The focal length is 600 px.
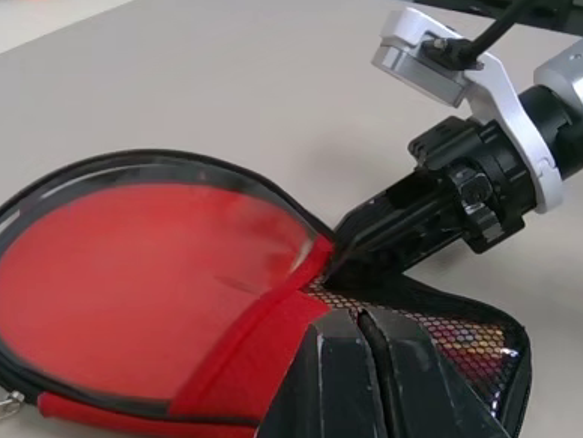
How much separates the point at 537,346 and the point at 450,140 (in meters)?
0.111

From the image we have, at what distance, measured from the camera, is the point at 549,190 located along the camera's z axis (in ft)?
0.881

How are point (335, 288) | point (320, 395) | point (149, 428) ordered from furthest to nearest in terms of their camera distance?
point (335, 288) → point (149, 428) → point (320, 395)

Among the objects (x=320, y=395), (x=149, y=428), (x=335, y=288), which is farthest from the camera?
(x=335, y=288)

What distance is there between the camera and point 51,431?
9.54 inches

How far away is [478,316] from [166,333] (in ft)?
0.480

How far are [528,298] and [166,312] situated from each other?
0.621 ft

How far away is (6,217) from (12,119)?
0.150 m

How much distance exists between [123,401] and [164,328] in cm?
4.5

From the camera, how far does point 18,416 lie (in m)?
0.247

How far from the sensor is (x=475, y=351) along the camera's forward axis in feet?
0.827

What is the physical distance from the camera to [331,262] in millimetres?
301

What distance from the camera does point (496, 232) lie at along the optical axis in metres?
0.278

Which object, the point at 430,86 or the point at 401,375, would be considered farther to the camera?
the point at 430,86

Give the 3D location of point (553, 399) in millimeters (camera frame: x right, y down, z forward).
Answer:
(121, 83, 264)

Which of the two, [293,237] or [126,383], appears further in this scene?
[293,237]

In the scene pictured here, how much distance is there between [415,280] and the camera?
298 millimetres

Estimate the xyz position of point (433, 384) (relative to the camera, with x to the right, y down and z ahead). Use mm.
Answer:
(17, 20, 71)

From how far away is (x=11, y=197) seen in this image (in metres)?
0.341

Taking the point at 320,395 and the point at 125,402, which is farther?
the point at 125,402

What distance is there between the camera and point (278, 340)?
263 millimetres

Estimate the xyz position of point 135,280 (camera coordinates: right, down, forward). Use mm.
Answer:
(-80, 32, 307)

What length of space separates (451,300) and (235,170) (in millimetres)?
157
